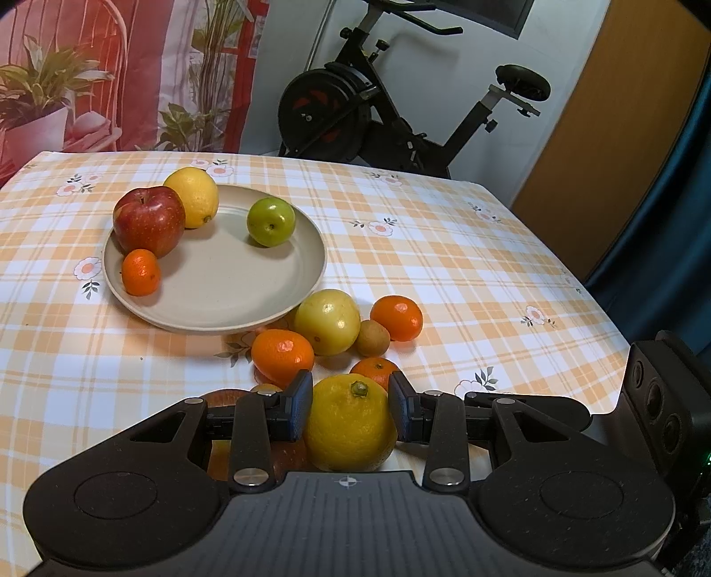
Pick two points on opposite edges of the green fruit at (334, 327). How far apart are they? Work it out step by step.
Actual size: about 4.4 cm
Edge pixels: (308, 297), (350, 346)
Size in pixels = sqrt((350 - 308)^2 + (346 - 297)^2) = 65 px
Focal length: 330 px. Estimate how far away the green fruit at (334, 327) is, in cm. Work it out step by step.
Depth = focal length * actual size / size in pixels = 330 * 4.4 / 65 = 22.3 cm
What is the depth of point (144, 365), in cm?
19.3
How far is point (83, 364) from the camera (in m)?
0.174
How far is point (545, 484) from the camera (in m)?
0.051
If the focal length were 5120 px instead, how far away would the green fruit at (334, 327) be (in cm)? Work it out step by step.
Depth = focal length * actual size / size in pixels = 5120 * 4.4 / 65 = 346.6 cm
